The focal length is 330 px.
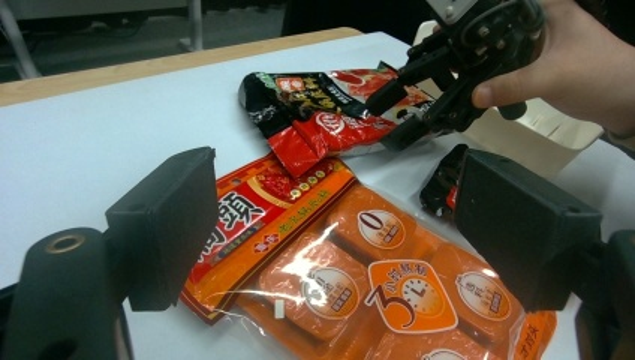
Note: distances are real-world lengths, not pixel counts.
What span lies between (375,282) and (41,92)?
363 millimetres

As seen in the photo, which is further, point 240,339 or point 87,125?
point 87,125

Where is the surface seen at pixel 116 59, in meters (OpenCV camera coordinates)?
(-1.005, -0.604, 1.609)

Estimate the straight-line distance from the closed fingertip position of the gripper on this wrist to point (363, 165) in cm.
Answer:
22.0

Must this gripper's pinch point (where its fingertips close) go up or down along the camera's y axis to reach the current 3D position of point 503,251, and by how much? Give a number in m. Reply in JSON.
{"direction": "down", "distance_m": 0.023}

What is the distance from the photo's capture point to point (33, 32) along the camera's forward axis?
1.58 meters

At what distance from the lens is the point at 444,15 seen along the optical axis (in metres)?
0.24

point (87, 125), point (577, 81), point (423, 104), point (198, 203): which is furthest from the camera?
point (423, 104)

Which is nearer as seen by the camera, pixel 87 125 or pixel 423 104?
pixel 87 125

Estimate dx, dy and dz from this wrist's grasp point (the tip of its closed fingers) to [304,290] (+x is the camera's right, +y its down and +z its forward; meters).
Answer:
(-0.012, 0.070, 0.086)

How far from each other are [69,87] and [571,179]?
0.57 metres

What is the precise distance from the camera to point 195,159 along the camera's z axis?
9.0cm

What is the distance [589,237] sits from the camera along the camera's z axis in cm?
6.9

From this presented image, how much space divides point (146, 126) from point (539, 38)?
0.33 meters

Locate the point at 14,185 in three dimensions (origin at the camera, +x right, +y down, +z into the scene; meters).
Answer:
(-0.215, 0.003, 0.229)

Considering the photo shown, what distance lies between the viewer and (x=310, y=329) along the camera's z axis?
18.1 cm

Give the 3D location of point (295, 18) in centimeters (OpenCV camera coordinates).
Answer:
(-9.9, -73.5, 147.4)

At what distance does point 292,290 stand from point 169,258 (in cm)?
13.1

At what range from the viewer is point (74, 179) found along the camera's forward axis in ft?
0.80

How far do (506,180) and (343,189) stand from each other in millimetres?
189

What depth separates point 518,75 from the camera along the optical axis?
0.769 ft

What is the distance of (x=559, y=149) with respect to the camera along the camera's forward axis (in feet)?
1.10

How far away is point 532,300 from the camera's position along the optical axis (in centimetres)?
7.6

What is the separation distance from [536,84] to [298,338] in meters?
0.24

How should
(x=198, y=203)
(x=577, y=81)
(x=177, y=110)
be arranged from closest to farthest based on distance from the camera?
(x=198, y=203) < (x=577, y=81) < (x=177, y=110)

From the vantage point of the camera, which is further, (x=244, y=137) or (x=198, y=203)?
(x=244, y=137)

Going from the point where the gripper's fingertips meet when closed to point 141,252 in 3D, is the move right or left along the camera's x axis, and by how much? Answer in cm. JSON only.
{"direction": "left", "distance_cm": 4.2}
